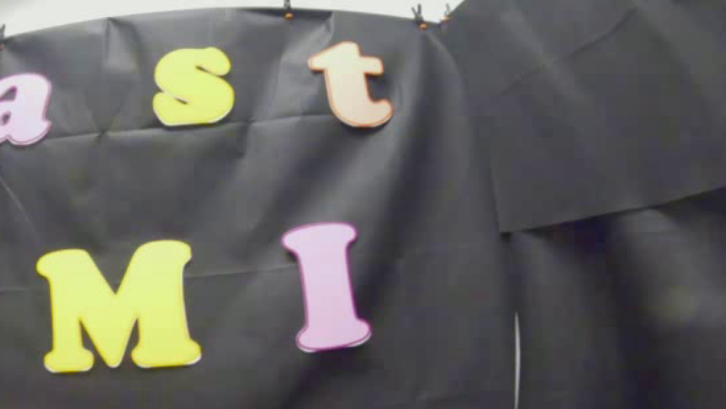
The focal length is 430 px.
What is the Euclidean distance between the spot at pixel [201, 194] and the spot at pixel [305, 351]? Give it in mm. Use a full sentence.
The actual distance between the spot at pixel [201, 194] and the spot at pixel [305, 351] is close to 472 millimetres.
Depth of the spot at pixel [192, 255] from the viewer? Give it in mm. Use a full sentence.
Seen from the camera, the spot at pixel [192, 255] lies at a depth of 878 millimetres.
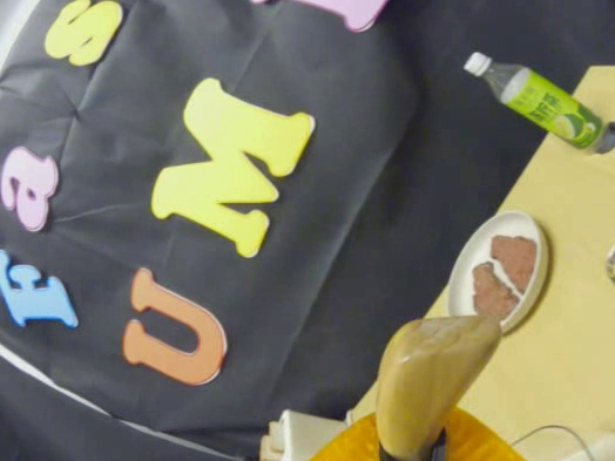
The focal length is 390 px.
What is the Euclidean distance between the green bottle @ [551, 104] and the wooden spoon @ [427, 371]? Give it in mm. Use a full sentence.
The actual distance between the green bottle @ [551, 104] and the wooden spoon @ [427, 371] is close to 435 millimetres.
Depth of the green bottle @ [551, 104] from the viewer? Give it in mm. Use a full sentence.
Seen from the camera, the green bottle @ [551, 104] lies at a depth of 365 millimetres.
